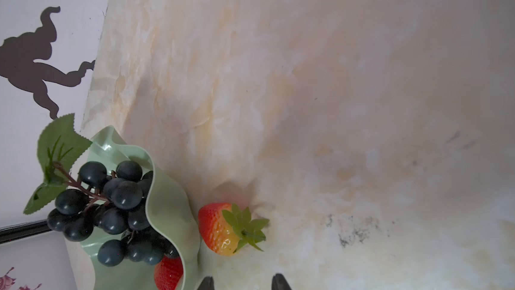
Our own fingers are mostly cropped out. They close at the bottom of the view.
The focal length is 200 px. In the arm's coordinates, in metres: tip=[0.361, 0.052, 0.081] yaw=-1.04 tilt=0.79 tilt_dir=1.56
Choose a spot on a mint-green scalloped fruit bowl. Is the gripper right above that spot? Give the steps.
Mint-green scalloped fruit bowl: at (168, 211)
Spot straight below the gripper: (301, 238)
Offset right in the image ≈ -0.092 m
Offset up in the image ≈ 0.012 m
Image right, in the arm's axes = (cos(yaw), sin(yaw)) = (cos(-1.04), sin(-1.04)) = (0.506, -0.862)
Image up, in the arm's axes = (-sin(yaw), cos(yaw)) = (0.862, 0.506)
Move = offset right · image right + offset up · image up = -0.092 · (0.506, -0.862) + 0.012 · (0.862, 0.506) = (-0.036, 0.085) m
Target = tip + move = (0.361, 0.052) + (-0.036, 0.085) = (0.325, 0.137) m
Length of the move = √((-0.036)² + 0.085²) = 0.092 m
Lined up (within 0.02 m)? 0.092 ≥ 0.02, so no
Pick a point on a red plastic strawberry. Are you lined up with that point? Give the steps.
Red plastic strawberry: at (216, 230)
Spot straight below the gripper: (301, 238)
Offset right in the image ≈ -0.055 m
Offset up in the image ≈ 0.002 m
Image right, in the arm's axes = (cos(yaw), sin(yaw)) = (cos(-1.04), sin(-1.04)) = (0.506, -0.862)
Image up, in the arm's axes = (-sin(yaw), cos(yaw)) = (0.862, 0.506)
Move = offset right · image right + offset up · image up = -0.055 · (0.506, -0.862) + 0.002 · (0.862, 0.506) = (-0.026, 0.048) m
Target = tip + move = (0.361, 0.052) + (-0.026, 0.048) = (0.335, 0.100) m
Length of the move = √((-0.026)² + 0.048²) = 0.055 m
Lined up (within 0.02 m)? 0.055 ≥ 0.02, so no
